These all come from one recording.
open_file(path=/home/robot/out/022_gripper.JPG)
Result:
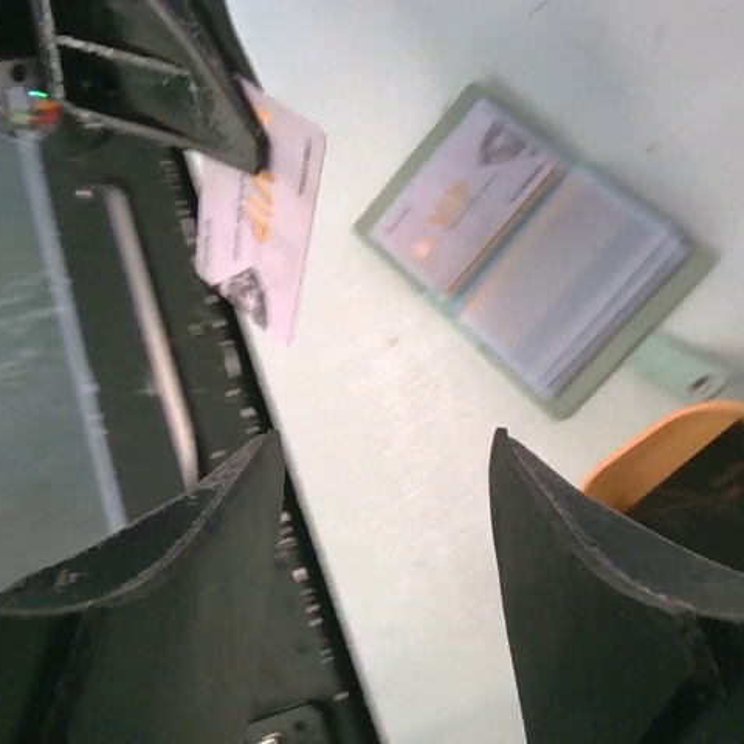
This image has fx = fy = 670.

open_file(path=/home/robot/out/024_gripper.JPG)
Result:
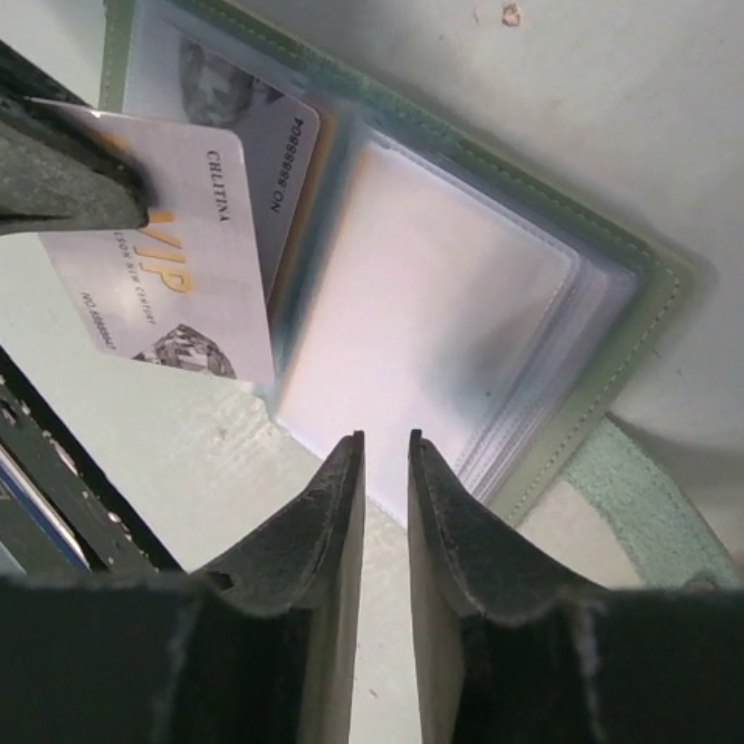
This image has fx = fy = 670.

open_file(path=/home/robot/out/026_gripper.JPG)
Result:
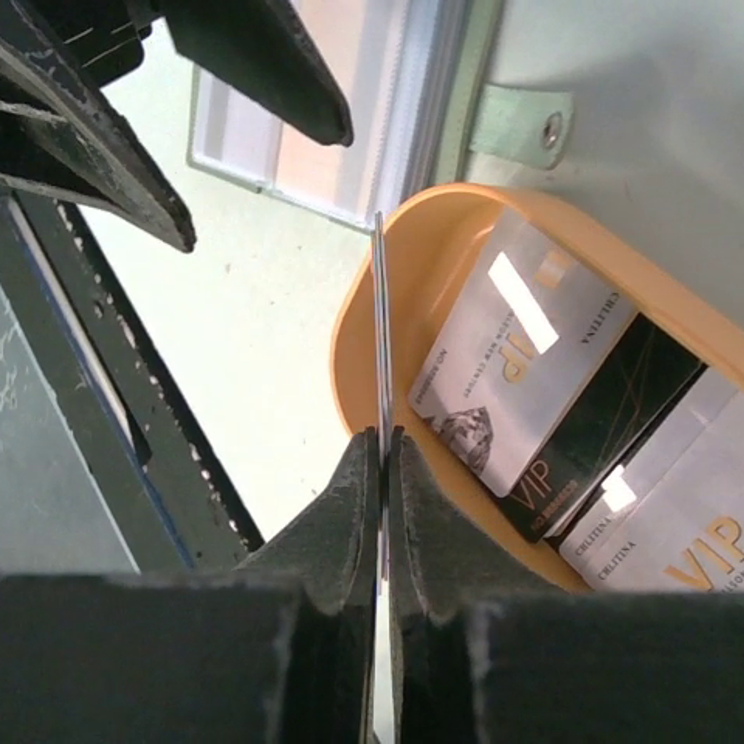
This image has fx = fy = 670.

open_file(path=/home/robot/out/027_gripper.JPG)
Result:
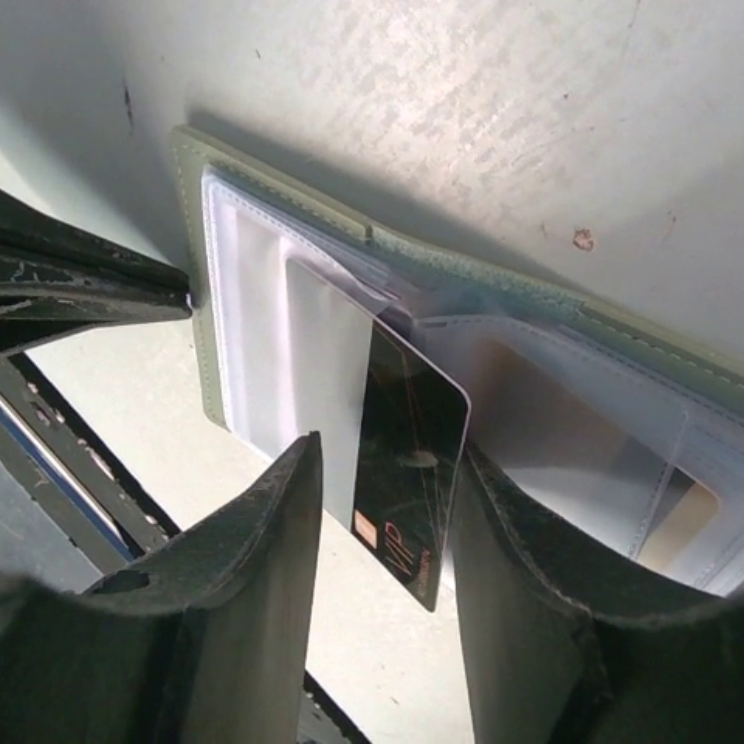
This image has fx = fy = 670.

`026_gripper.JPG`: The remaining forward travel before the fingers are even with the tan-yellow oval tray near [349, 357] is 70 mm.
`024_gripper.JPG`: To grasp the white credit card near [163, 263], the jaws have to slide left.
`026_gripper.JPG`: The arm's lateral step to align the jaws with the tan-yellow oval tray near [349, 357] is 13 mm left.
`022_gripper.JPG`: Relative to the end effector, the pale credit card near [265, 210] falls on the left.
